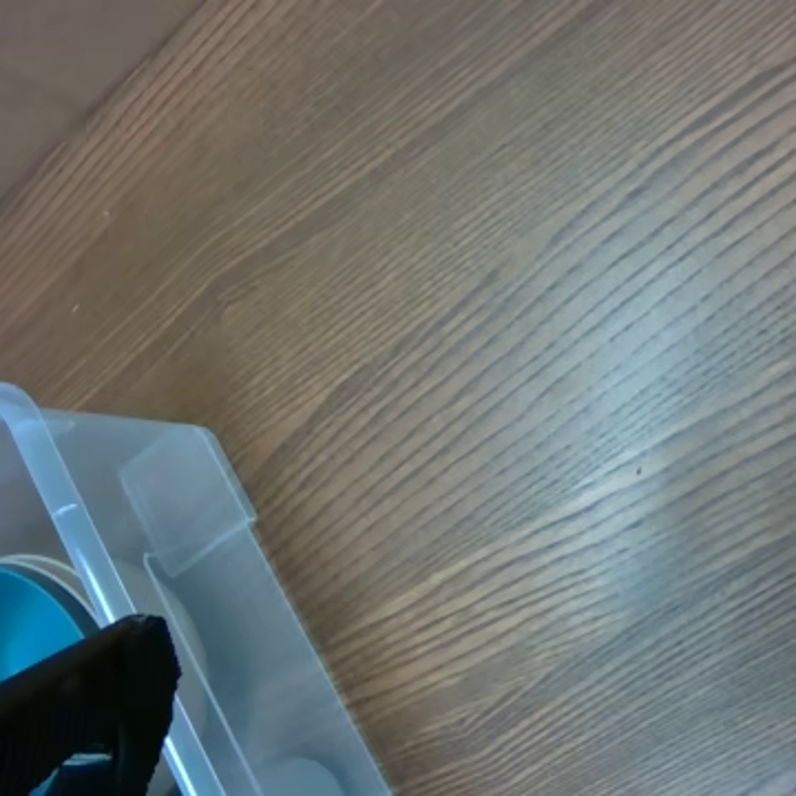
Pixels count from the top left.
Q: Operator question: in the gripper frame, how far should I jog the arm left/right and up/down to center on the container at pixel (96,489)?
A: 19.1 cm left; 10.6 cm down.
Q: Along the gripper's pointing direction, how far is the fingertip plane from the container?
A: About 21.0 cm.
